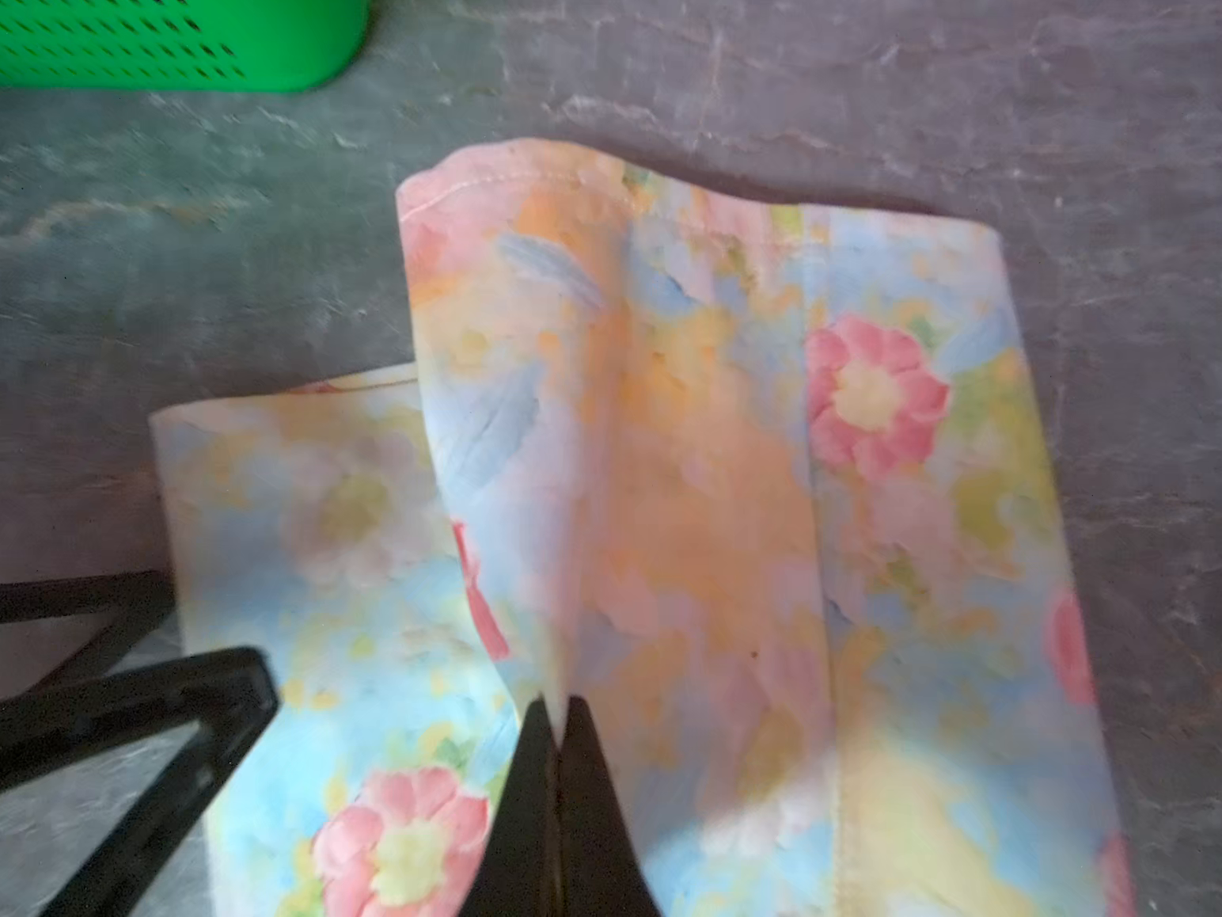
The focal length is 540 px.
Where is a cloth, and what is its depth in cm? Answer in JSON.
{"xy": [744, 512], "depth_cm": 16.8}
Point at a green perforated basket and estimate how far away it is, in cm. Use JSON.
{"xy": [127, 28], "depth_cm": 17.8}
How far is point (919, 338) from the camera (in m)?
0.18
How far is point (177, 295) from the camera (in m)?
0.20
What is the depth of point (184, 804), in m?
0.10
